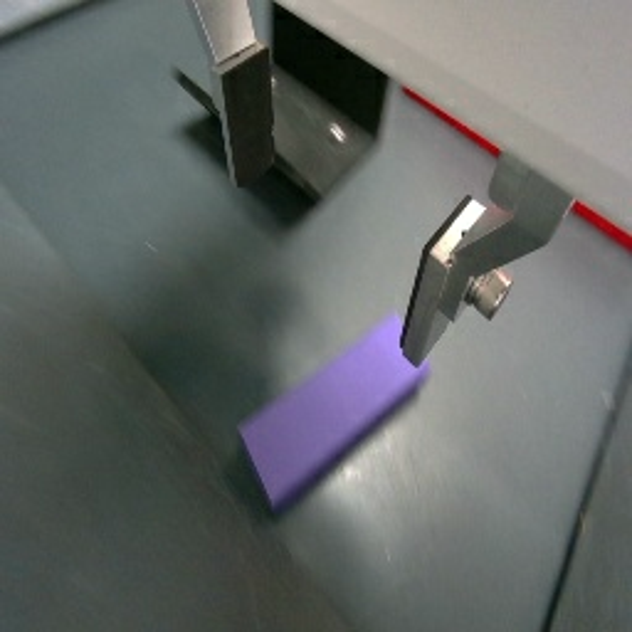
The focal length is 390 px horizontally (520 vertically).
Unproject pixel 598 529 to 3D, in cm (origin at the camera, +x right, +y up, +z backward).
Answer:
(13.9, -7.7, -18.3)

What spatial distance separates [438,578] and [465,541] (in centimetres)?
2.0

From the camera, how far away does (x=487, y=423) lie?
21.7 centimetres

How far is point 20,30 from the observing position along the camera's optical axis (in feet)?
1.118

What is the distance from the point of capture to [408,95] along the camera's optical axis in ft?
1.150

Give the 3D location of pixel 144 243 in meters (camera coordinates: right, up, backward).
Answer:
(-0.108, 0.036, -0.253)

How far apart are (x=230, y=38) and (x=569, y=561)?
235 millimetres

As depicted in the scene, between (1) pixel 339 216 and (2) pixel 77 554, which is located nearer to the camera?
(2) pixel 77 554

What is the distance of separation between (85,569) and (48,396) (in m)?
0.063

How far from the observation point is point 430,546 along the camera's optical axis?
186 mm

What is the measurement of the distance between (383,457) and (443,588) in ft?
0.171

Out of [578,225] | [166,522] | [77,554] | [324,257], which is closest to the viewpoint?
[77,554]

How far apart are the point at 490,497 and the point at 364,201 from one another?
6.67 inches

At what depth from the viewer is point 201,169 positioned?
287 mm

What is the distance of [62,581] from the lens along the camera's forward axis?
0.112 meters

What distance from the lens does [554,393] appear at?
0.750ft

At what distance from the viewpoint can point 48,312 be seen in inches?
7.54

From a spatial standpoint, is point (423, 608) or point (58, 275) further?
point (58, 275)

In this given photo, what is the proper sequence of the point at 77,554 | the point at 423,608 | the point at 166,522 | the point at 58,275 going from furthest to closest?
the point at 58,275 > the point at 423,608 > the point at 166,522 > the point at 77,554

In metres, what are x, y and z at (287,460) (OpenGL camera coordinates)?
(-0.010, -0.050, -0.178)

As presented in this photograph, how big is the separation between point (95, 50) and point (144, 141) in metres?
0.111

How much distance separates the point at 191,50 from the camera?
0.352 metres

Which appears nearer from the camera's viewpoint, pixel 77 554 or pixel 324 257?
pixel 77 554
